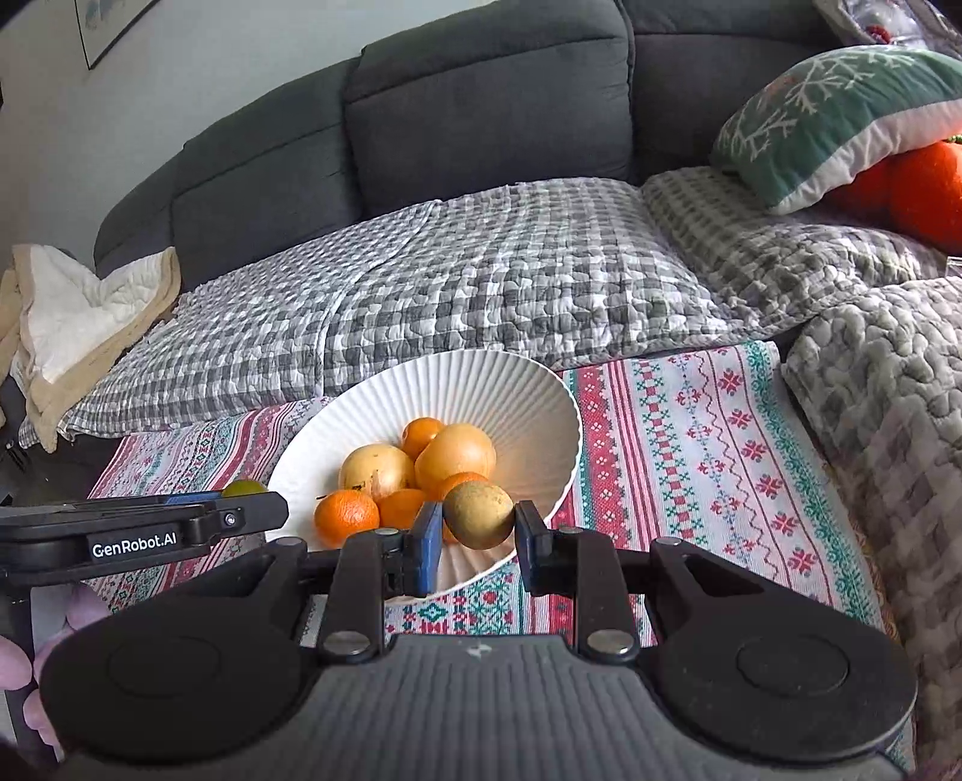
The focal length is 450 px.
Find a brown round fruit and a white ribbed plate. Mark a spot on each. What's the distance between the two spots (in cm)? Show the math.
Brown round fruit: at (479, 510), depth ≈ 13.5 cm
White ribbed plate: at (519, 402), depth ≈ 29.6 cm
Offset in the image plane ≈ 4.4 cm
Depth offset = 29.6 - 13.5 = 16.1 cm
Distance = √(offset in the image plane² + depth offset²) = √(4.4² + 16.1²) = 16.7 cm
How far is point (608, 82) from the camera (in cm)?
59.8
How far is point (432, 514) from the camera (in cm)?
12.4
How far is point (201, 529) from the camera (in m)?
0.132
